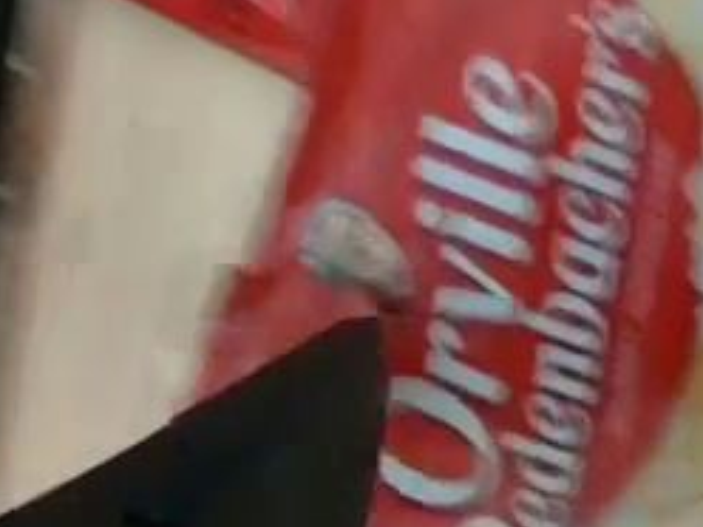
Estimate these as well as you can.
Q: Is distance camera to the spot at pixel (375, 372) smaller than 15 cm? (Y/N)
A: Y
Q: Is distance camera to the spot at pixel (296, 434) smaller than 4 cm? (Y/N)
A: N
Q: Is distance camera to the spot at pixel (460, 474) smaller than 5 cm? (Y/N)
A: N
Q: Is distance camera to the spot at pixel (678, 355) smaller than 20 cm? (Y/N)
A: Y
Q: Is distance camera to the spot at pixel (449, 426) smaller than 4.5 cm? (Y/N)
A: N
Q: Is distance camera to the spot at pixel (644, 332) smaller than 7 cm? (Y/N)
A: N
